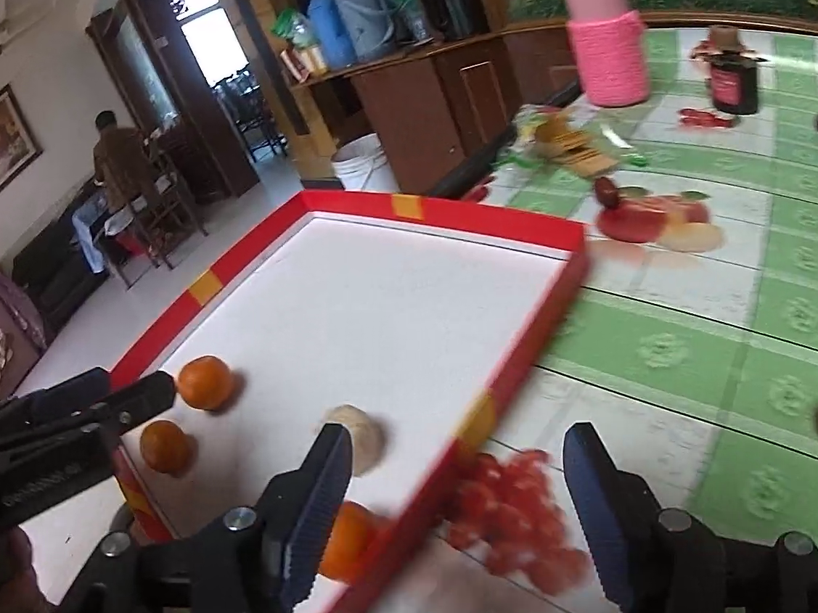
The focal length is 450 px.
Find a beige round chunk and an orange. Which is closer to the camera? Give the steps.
Beige round chunk: at (369, 439), depth ≈ 18.5 cm
Orange: at (204, 381), depth ≈ 22.5 cm
Depths: 18.5 < 22.5
Closer to the camera: beige round chunk
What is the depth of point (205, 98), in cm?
283.2
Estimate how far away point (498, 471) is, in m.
0.18
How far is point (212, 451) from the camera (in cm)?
21.9
